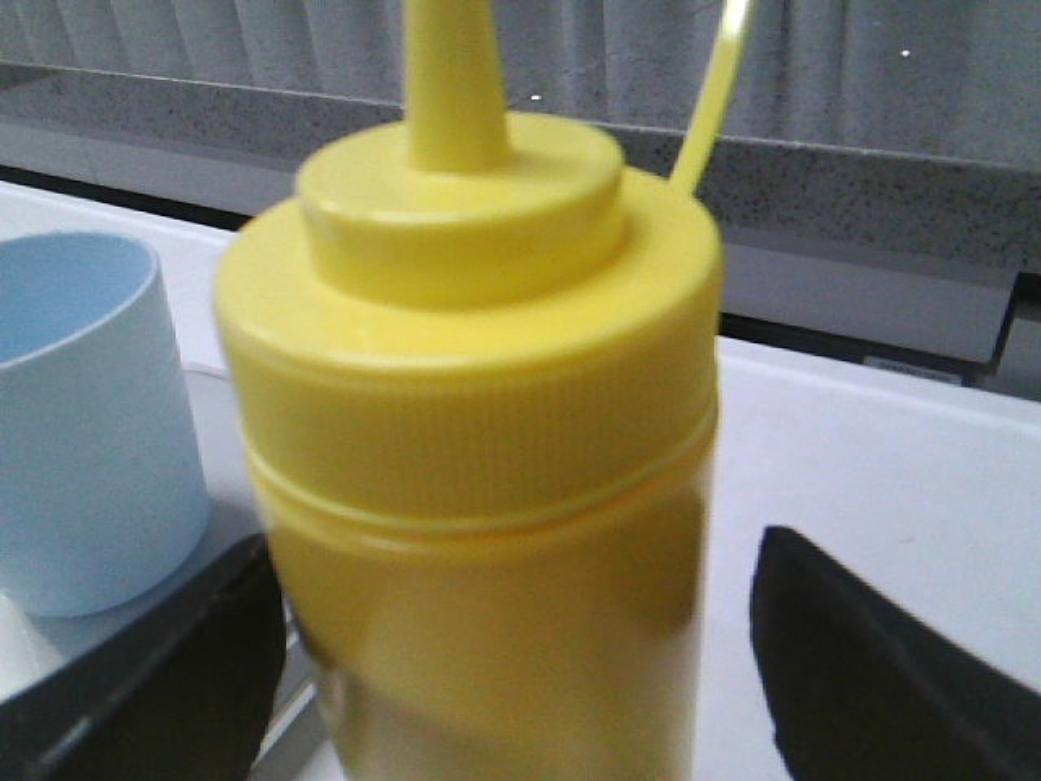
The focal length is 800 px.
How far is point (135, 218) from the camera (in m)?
0.551
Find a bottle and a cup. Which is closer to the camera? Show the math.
Bottle: pixel (467, 329), depth ≈ 7.9 cm
Cup: pixel (103, 488), depth ≈ 19.1 cm
Comparison: 7.9 < 19.1
Closer to the camera: bottle
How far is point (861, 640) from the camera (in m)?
0.084
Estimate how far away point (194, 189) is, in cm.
53.0
